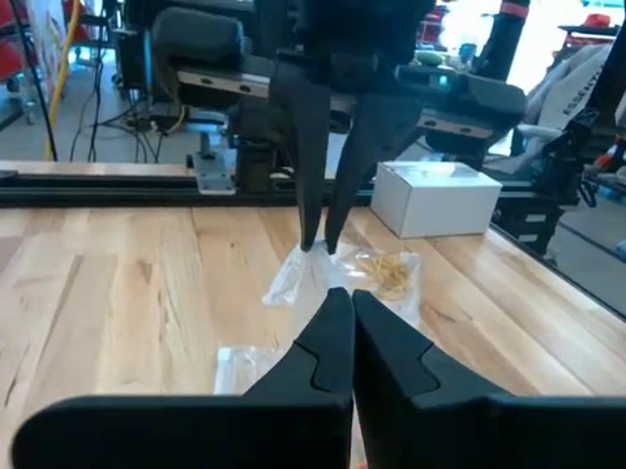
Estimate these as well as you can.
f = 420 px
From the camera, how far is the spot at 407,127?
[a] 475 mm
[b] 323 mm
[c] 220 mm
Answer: c
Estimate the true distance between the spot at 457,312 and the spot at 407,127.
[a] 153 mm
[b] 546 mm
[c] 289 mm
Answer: c
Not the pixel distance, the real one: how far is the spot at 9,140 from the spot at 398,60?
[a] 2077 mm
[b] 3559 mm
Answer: b
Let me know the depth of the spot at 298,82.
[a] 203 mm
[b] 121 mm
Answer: a
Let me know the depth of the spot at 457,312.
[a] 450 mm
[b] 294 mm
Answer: a
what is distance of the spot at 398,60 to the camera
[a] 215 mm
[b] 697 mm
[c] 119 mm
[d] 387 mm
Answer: a
